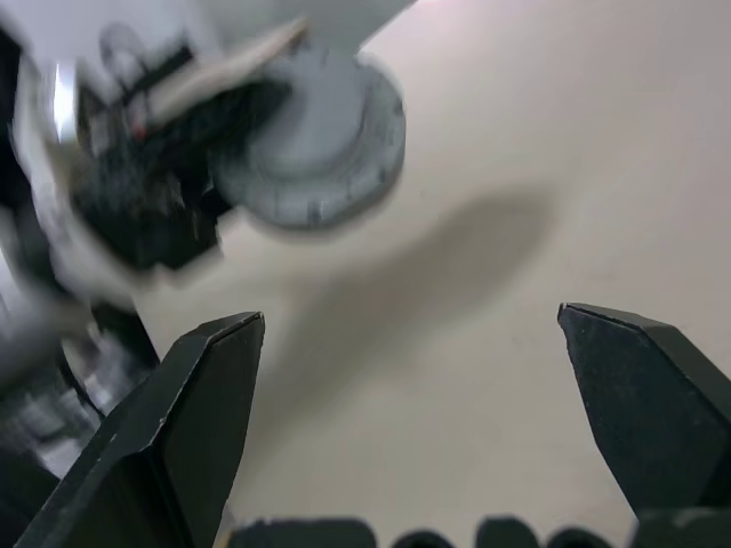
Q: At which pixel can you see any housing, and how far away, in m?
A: (320, 137), 0.17 metres
